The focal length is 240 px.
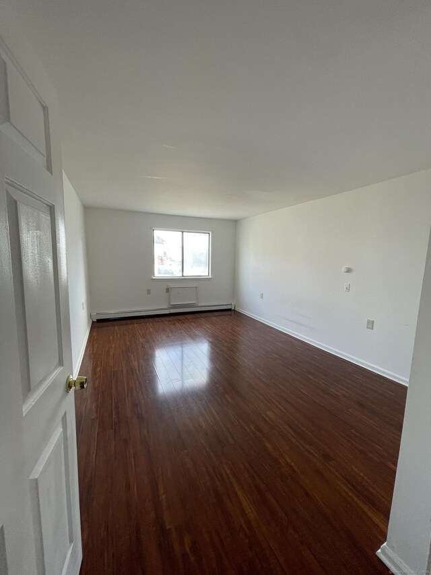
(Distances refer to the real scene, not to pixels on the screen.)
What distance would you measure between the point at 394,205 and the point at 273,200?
1.65m

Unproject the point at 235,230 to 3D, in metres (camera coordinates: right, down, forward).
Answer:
(0.51, -1.46, 6.12)

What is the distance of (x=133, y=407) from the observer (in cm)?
223

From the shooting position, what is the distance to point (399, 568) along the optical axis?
42.3 inches

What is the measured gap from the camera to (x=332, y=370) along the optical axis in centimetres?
302

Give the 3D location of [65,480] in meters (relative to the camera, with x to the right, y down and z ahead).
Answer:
(-0.58, 0.75, 0.94)

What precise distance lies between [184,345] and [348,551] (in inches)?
114

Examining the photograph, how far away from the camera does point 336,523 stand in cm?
128

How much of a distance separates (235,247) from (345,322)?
346 centimetres

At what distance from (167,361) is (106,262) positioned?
291cm

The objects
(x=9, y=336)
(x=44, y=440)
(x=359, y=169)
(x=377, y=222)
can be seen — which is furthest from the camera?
(x=377, y=222)

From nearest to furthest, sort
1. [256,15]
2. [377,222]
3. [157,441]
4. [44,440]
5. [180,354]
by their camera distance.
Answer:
[44,440], [256,15], [157,441], [377,222], [180,354]

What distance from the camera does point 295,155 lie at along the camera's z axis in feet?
7.07

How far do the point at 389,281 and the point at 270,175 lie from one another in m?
1.86

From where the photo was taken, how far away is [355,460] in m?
1.67

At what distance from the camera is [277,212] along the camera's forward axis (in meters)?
4.60

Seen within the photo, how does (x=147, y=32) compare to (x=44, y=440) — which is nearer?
(x=44, y=440)

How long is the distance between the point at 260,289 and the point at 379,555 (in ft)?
14.1

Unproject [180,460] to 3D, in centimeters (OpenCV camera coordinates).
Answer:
(-24, 119, 164)

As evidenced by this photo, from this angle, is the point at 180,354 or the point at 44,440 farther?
the point at 180,354

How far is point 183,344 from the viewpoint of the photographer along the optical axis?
12.7 ft

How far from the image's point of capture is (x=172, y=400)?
2.34 meters

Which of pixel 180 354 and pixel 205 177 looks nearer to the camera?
pixel 205 177
